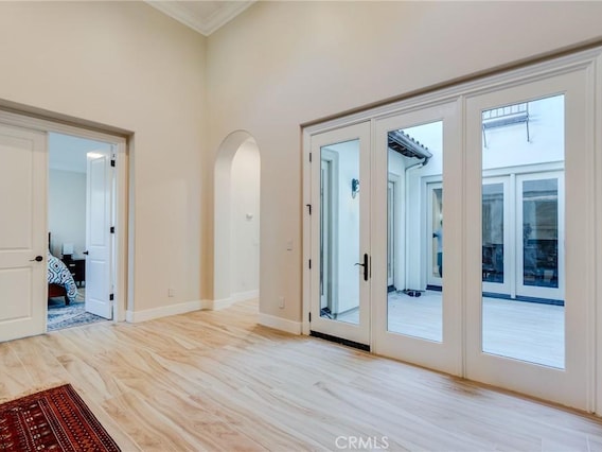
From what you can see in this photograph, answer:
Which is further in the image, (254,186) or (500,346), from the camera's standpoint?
(254,186)

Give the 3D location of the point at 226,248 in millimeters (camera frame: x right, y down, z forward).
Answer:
(-1301, 393, 5344)

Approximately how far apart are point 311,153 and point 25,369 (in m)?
3.71

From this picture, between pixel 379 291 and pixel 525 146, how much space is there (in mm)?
1820

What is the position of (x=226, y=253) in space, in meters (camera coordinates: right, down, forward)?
(-1.30, 0.47, 5.34)

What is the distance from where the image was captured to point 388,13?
324cm

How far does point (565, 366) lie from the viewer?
7.90ft

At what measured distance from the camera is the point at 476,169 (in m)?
2.81

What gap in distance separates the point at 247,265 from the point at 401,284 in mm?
3529

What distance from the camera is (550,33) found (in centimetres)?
244

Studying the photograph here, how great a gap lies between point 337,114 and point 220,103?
7.61ft

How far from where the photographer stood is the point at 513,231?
8.87ft

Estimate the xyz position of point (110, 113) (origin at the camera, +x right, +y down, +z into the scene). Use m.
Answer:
(-2.59, -1.53, 4.13)

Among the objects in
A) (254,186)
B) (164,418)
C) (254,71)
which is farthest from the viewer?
(254,186)

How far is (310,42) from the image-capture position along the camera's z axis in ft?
12.8

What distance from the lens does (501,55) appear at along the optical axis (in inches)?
104

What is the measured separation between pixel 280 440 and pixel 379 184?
249 centimetres

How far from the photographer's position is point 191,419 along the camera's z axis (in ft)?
6.92

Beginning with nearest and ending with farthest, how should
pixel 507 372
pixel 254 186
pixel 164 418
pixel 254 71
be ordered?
pixel 164 418
pixel 507 372
pixel 254 71
pixel 254 186

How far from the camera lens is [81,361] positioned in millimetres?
3012

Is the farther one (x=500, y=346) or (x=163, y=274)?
(x=163, y=274)

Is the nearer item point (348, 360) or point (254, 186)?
point (348, 360)

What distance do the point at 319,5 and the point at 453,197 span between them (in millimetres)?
2789
